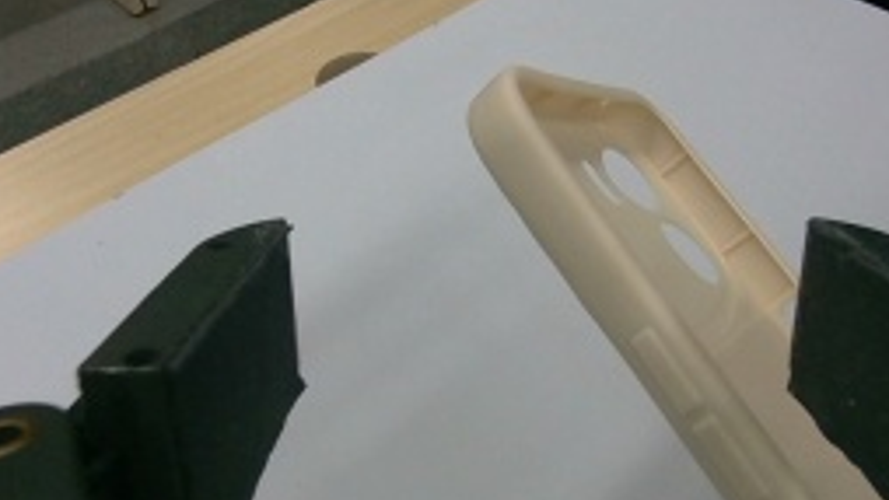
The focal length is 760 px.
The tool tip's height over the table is 16.4 centimeters.
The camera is 25.2 centimeters above the table.
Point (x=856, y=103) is 0.0 centimeters above the table.
